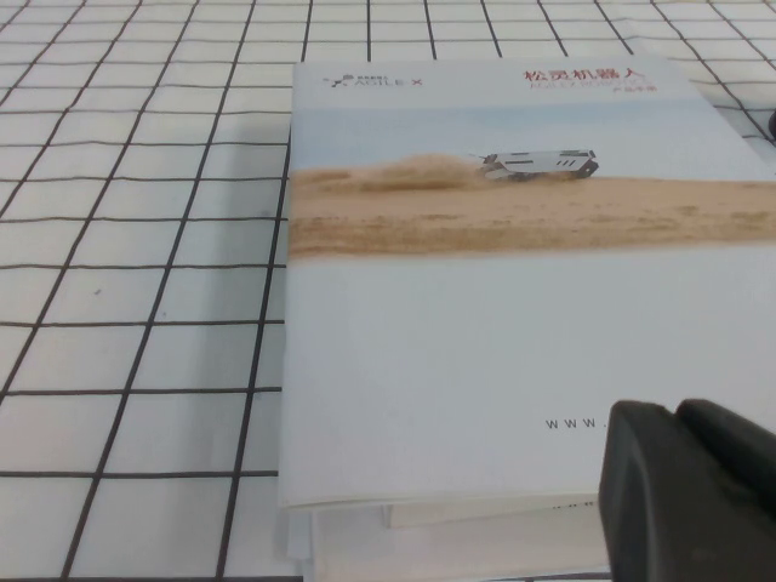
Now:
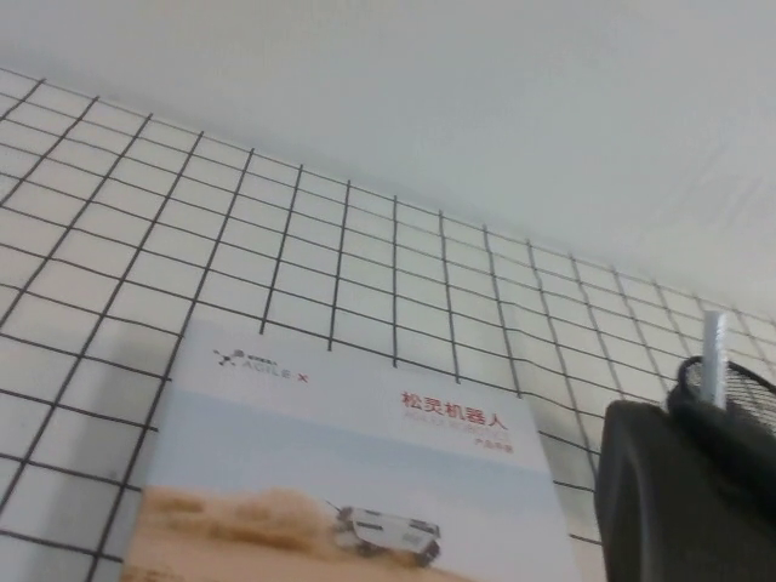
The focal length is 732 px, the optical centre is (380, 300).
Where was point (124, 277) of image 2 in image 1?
[228, 84]
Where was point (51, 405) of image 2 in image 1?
[194, 180]
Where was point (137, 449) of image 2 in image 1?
[282, 192]
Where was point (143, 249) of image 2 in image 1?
[238, 62]
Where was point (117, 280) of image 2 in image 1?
[222, 88]
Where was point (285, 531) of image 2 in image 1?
[435, 178]
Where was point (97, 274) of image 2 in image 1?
[203, 88]
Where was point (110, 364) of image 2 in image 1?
[238, 143]
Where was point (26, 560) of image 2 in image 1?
[207, 284]
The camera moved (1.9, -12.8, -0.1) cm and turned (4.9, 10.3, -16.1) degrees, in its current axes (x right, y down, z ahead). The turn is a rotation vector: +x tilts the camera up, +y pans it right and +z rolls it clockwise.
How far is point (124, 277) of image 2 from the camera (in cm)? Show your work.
Same point in image 1: (228, 84)
Lens distortion: small
With the camera's turn undone = (228, 84) rotated by (-4.9, -10.3, 16.1) degrees = (152, 89)
Shift in y = 89 − 277 = -188 px
Pixels from centre = 89 − 300 = -211 px
Depth = (focal length × move down − pixels from centre × move ahead) / shift = (732 × (-12.8) − (-211) × (-0.1)) / (-188) = (-9369.6 − 21.1) / (-188) = -9390.7 / (-188) = 50.0 cm
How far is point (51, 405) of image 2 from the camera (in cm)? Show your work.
Same point in image 1: (194, 180)
Lens distortion: small
With the camera's turn undone = (194, 180) rotated by (-4.9, -10.3, 16.1) degrees = (86, 170)
Shift in y = 170 − 405 = -235 px
Pixels from centre = 170 − 300 = -130 px
Depth = (focal length × move down − pixels from centre × move ahead) / shift = (732 × (-12.8) − (-130) × (-0.1)) / (-235) = (-9369.6 − 13) / (-235) = -9382.6 / (-235) = 39.9 cm
